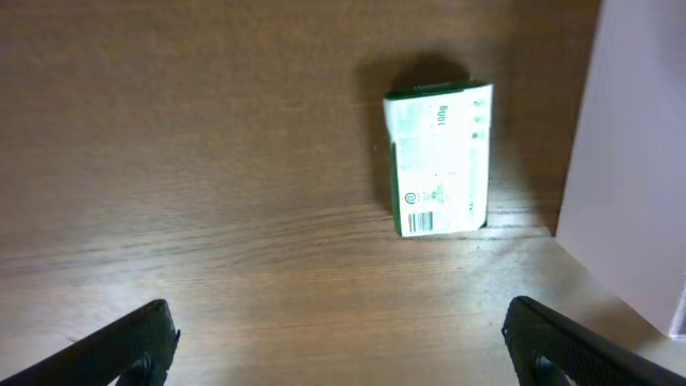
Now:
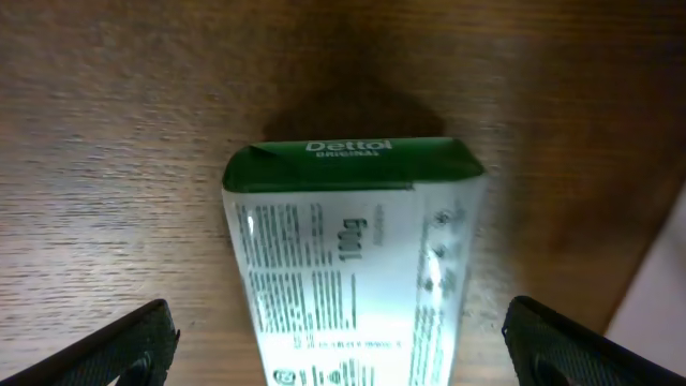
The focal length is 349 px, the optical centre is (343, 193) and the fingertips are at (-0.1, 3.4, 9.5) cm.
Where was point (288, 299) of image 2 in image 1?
[413, 150]
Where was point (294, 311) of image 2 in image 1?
[416, 156]
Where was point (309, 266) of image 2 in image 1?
[423, 131]
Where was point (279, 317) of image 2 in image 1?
[409, 161]
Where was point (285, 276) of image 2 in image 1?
[413, 138]
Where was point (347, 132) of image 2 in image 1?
[426, 82]
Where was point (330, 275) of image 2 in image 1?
[432, 135]
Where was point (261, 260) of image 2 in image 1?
[403, 131]
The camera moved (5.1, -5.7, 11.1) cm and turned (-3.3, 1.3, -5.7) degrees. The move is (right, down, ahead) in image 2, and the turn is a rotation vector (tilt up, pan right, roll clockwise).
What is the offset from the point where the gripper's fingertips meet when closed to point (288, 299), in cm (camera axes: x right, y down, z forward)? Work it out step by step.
Same point in image 1: (413, 150)
Lens distortion: small
Corrected for the turn = (413, 150) rotated by (3.3, -1.3, 5.7) degrees = (410, 137)
Parallax in y = 137 - 299 = -162 px
Pixels from centre = 137 - 193 = -56 px
Depth = (focal length * move down - pixels from centre * move ahead) / parallax = (349 * (-5.7) - (-56) * 11.1) / (-162) = (-1989.3 - (-621.6)) / (-162) = -1367.7 / (-162) = 8.4 cm
Right of the camera = (x - centre x) * depth / focal length = (288 - 343) * 8.4 / 349 = -1.3 cm
Down from the camera = (y - centre y) * depth / focal length = (299 - 193) * 8.4 / 349 = 2.6 cm
Offset = (right, down, depth) - fingertips = (-1.3, 2.6, 8.4) - (-0.1, 3.4, 9.5) = (-1.2, -0.8, -1.1) cm
Between the fingers? maybe
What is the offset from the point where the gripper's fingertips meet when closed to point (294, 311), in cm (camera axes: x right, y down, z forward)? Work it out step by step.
Same point in image 1: (416, 156)
Lens distortion: small
Corrected for the turn = (416, 156) rotated by (3.3, -1.3, 5.7) degrees = (413, 143)
Parallax in y = 143 - 311 = -168 px
Pixels from centre = 143 - 193 = -50 px
Depth = (focal length * move down - pixels from centre * move ahead) / parallax = (349 * (-5.7) - (-50) * 11.1) / (-168) = (-1989.3 - (-555)) / (-168) = -1434.3 / (-168) = 8.5 cm
Right of the camera = (x - centre x) * depth / focal length = (294 - 343) * 8.5 / 349 = -1.2 cm
Down from the camera = (y - centre y) * depth / focal length = (311 - 193) * 8.5 / 349 = 2.9 cm
Offset = (right, down, depth) - fingertips = (-1.2, 2.9, 8.5) - (-0.1, 3.4, 9.5) = (-1.1, -0.5, -1.0) cm
Between the fingers? yes
